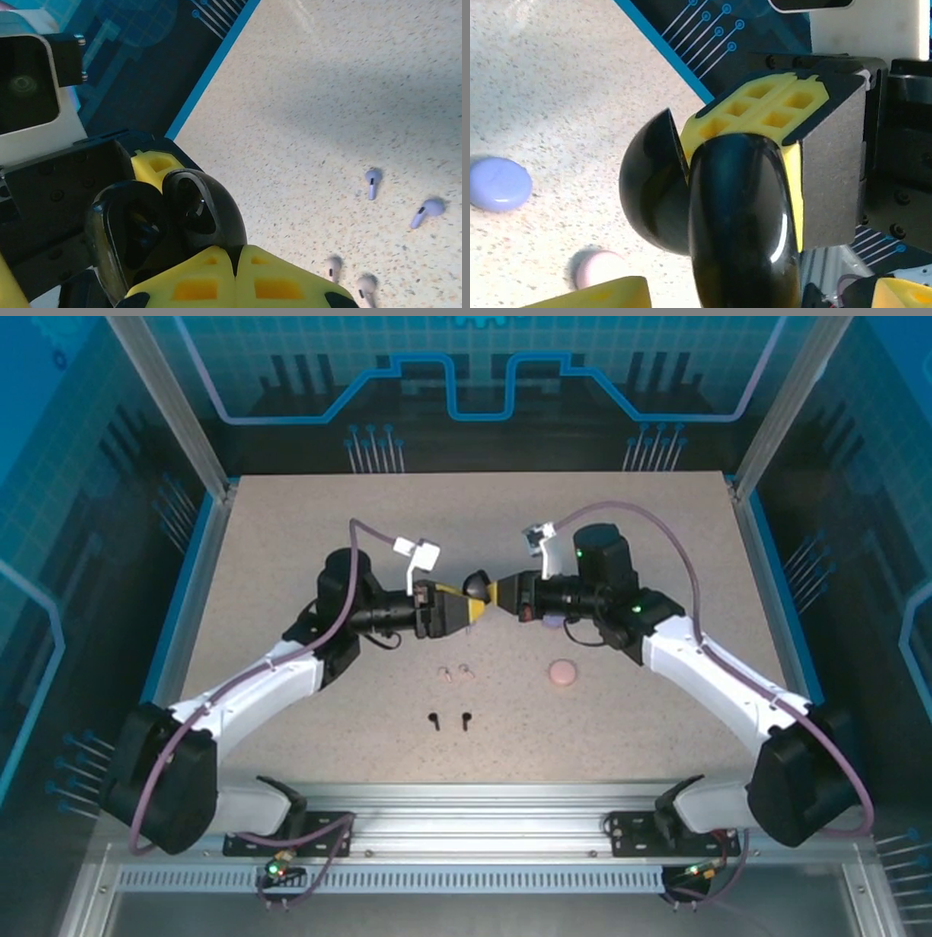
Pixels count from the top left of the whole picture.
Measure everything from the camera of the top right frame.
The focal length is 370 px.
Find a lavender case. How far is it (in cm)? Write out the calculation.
Position in the image: (495, 184)
Endpoints: (489, 211), (497, 156)
Size in the image = sqrt((497 - 489)^2 + (211 - 156)^2) = 56 px
Real size: about 4.8 cm
Distance from the camera = focal length * real size / size in the image = 370 * 4.8 / 56 = 31.7 cm
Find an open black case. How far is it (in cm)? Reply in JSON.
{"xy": [737, 238], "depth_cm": 6.1}
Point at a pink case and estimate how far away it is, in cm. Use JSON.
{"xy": [595, 266], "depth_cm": 32.1}
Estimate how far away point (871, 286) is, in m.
0.45
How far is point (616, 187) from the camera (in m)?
0.41
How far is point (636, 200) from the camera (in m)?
0.08
